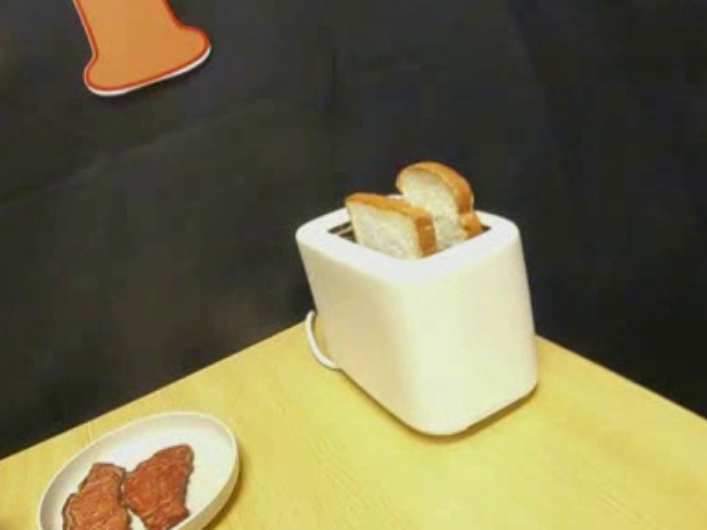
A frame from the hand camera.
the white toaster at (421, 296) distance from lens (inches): 15
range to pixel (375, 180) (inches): 32
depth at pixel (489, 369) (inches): 17
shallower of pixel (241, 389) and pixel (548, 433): pixel (548, 433)
